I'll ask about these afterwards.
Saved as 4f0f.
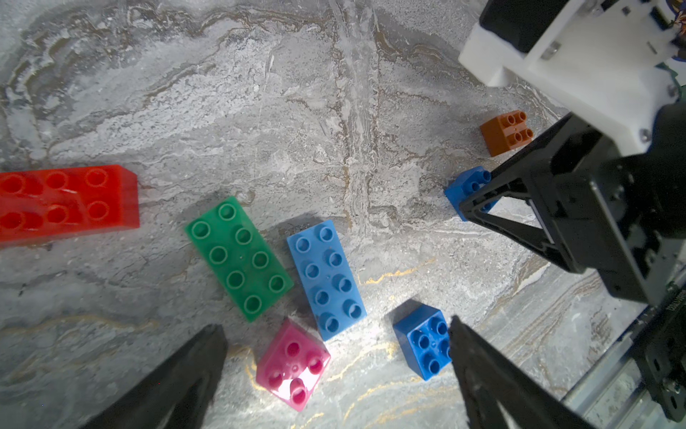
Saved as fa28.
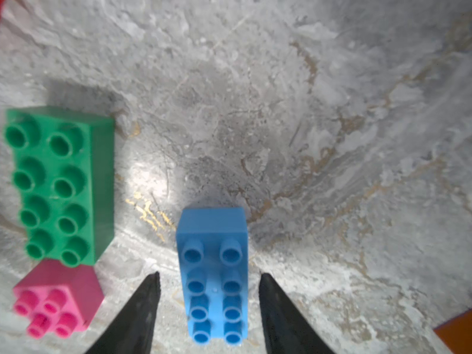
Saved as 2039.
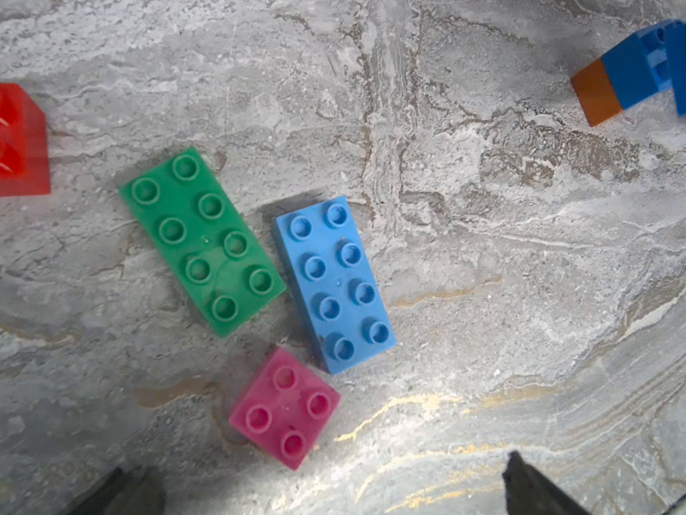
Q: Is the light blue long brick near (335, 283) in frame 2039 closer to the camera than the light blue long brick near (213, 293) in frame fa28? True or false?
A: false
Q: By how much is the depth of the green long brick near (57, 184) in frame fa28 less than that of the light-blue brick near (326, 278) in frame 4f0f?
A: 7.3 centimeters
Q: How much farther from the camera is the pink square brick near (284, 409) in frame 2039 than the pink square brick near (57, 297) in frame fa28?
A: 3.8 centimeters
